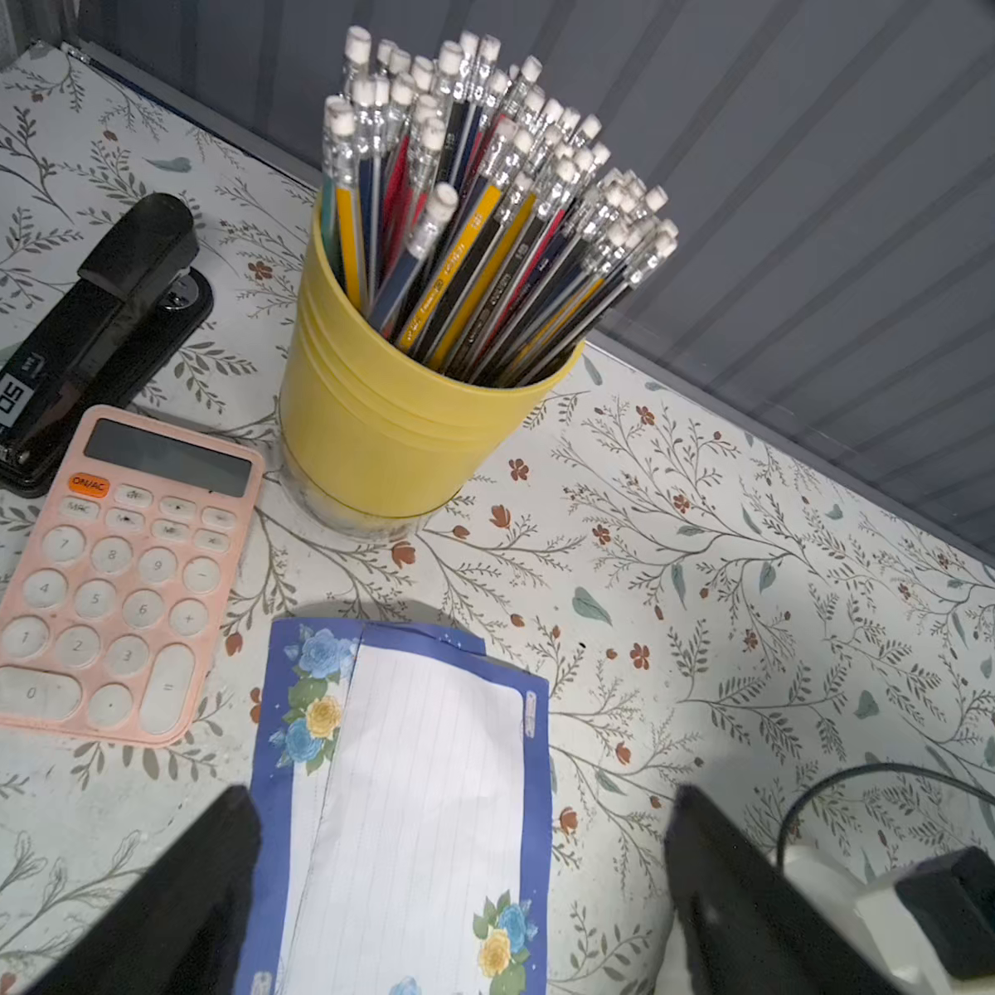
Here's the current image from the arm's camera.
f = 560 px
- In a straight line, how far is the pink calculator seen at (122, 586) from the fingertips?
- approx 218 mm
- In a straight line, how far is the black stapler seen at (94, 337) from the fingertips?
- approx 262 mm
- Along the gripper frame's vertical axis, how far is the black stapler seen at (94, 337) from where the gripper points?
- 34 mm up
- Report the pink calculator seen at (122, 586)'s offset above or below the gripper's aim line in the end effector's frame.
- 59 mm down
